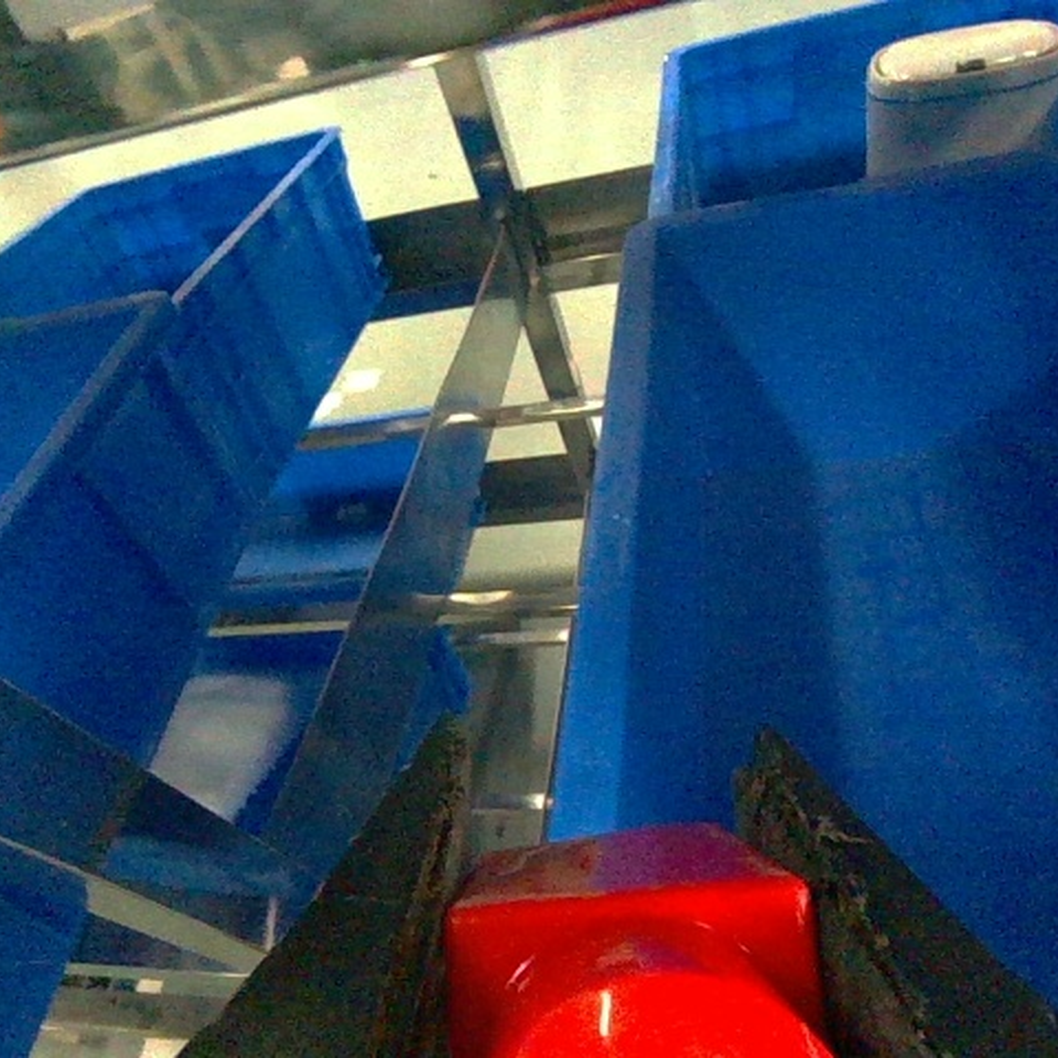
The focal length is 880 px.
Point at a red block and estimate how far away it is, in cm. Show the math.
Position in the image: (635, 948)
Edge pixels: (444, 941), (816, 941)
Apparent size = 816 - 444 = 372 px
Actual size ≈ 3.2 cm
Depth = focal length · actual size / apparent size = 880 · 3.2 / 372 = 7.6 cm
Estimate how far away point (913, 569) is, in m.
0.475
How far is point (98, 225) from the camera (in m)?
1.007
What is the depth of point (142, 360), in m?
0.537
